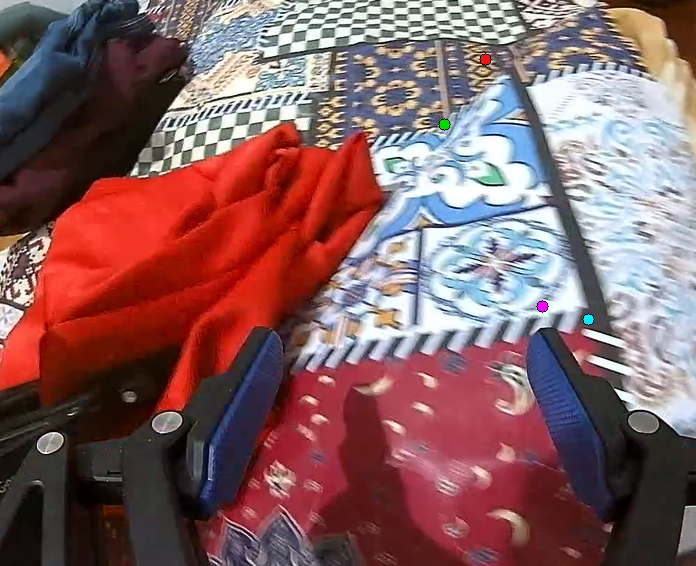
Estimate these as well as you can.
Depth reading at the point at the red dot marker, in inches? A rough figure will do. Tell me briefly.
13 inches from the camera.

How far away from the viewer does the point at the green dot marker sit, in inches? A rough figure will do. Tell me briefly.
Roughly 12 inches from the viewpoint.

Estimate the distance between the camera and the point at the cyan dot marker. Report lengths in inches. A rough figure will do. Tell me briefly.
5 inches or so.

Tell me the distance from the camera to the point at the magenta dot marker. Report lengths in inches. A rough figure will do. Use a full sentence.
The camera is 6 inches from the point at the magenta dot marker.

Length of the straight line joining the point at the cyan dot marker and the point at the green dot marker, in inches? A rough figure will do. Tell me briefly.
Close to 8 inches.

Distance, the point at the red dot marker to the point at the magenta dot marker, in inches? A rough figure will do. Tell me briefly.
Looks like 11 inches.

